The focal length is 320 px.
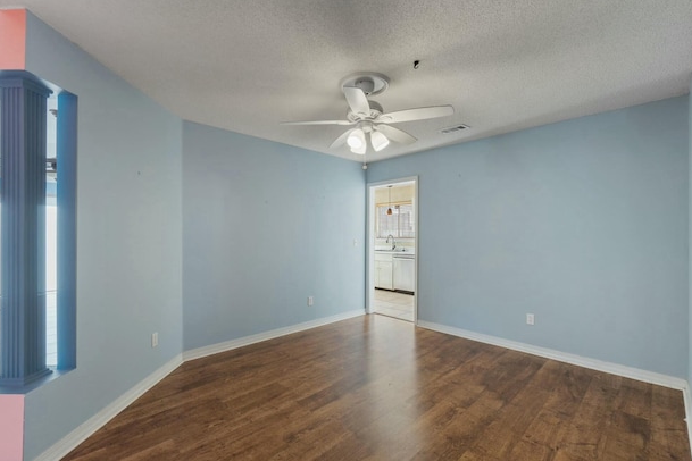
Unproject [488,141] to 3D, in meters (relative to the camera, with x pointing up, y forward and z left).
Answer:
(1.08, 3.97, -1.72)

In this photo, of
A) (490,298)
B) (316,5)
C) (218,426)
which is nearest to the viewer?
(316,5)

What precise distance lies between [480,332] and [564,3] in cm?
343

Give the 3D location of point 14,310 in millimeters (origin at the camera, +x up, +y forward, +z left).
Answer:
(-440, 1765, 1821)

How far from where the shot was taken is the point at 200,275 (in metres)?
3.48

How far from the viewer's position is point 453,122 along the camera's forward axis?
3393 mm

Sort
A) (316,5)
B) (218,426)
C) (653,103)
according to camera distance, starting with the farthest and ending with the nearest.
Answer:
(653,103) > (218,426) > (316,5)

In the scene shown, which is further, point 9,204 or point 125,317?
point 125,317

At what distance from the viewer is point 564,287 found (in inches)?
133

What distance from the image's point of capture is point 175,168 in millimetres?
3218

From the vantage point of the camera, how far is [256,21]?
1.76 metres

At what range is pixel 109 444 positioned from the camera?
2009 mm

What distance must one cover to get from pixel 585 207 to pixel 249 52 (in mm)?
3340

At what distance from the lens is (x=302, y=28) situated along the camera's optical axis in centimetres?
182

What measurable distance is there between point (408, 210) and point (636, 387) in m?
5.32

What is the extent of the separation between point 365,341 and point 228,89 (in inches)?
122

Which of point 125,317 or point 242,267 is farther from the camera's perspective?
point 242,267

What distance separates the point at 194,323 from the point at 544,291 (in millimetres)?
3759

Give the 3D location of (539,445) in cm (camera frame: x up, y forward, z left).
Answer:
(-134, 203, -120)

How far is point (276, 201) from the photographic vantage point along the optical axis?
4192 mm

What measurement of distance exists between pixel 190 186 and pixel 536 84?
3.31 m

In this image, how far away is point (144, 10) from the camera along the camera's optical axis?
1682 millimetres
